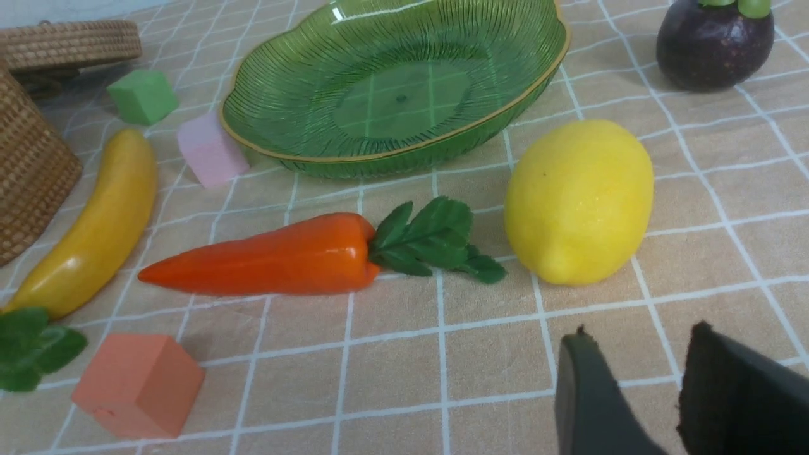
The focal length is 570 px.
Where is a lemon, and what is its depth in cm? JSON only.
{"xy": [577, 200], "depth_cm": 23.6}
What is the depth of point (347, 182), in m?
0.382
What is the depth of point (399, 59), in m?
0.487
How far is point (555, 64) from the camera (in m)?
0.355
